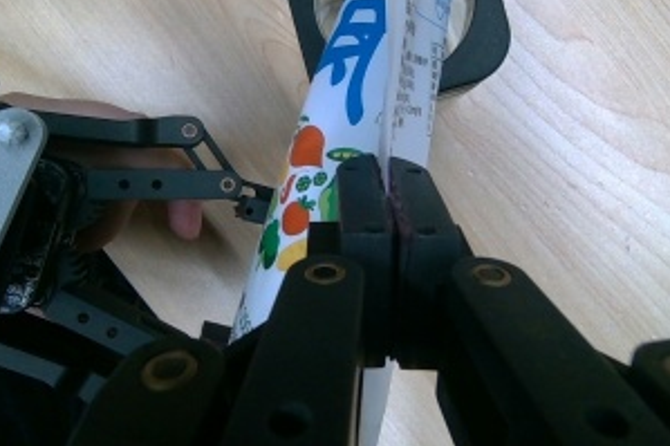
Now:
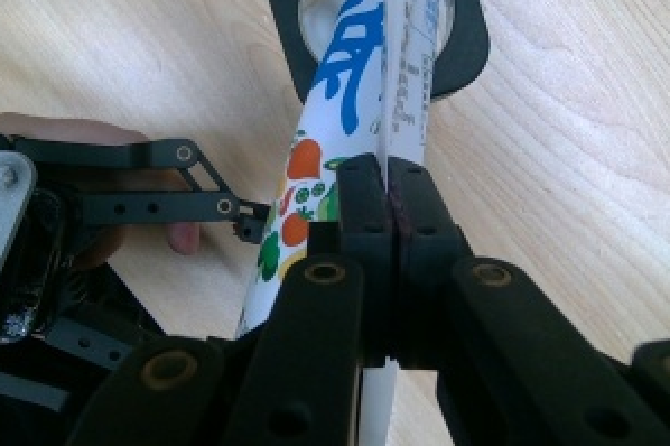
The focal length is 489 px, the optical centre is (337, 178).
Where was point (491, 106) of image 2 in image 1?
[512, 99]
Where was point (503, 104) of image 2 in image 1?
[523, 96]
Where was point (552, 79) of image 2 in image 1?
[573, 71]
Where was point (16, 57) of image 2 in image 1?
[28, 56]
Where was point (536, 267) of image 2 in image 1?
[563, 265]
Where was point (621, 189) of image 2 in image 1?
[649, 183]
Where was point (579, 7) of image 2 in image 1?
out of view
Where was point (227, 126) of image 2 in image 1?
[241, 123]
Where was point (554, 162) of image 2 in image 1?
[578, 156]
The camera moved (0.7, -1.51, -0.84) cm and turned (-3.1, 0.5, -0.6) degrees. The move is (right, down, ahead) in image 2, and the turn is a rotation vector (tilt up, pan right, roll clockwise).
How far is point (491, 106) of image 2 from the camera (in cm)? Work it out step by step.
Same point in image 1: (512, 99)
Lens distortion: small
Corrected for the turn = (512, 99) rotated by (3.1, -0.5, 0.6) degrees = (510, 74)
Shift in y = 74 − 106 = -32 px
Pixels from centre = 74 − 178 = -104 px
Depth = (focal length × move down − pixels from centre × move ahead) ÷ shift = (489 × (-1.51) − (-104) × (-0.84)) ÷ (-32) = (-738.39 − 87.36) ÷ (-32) = -825.75 ÷ (-32) = 25.8 cm
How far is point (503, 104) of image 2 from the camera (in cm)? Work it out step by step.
Same point in image 1: (523, 96)
Lens distortion: small
Corrected for the turn = (523, 96) rotated by (3.1, -0.5, 0.6) degrees = (521, 71)
Shift in y = 71 − 104 = -33 px
Pixels from centre = 71 − 178 = -107 px
Depth = (focal length × move down − pixels from centre × move ahead) ÷ shift = (489 × (-1.51) − (-107) × (-0.84)) ÷ (-33) = (-738.39 − 89.88) ÷ (-33) = -828.27 ÷ (-33) = 25.1 cm
